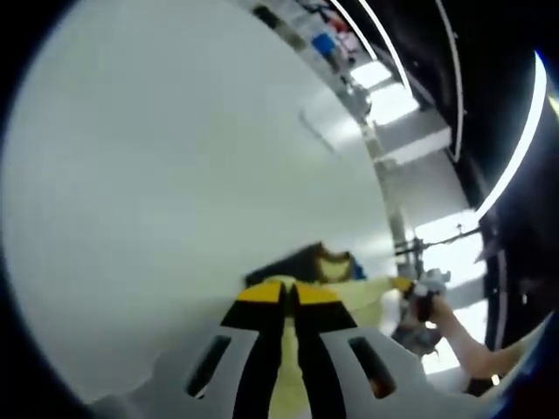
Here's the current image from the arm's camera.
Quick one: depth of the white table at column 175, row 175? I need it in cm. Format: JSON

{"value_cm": 13.5}

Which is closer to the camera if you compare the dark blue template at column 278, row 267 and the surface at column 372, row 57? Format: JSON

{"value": "dark blue template at column 278, row 267"}

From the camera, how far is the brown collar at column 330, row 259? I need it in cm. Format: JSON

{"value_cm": 27.0}

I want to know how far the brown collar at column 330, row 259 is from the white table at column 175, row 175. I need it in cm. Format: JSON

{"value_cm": 23.6}

